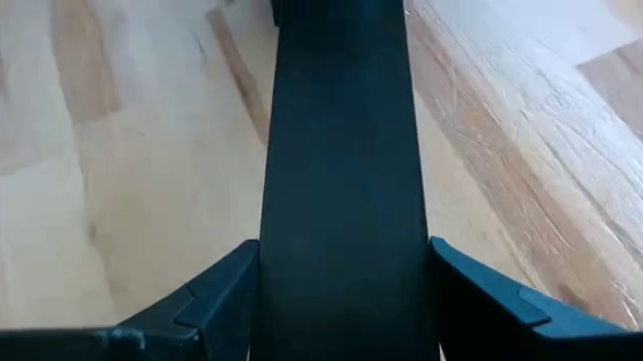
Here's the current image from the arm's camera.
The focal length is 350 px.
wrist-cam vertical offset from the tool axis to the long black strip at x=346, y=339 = 0.7 cm down
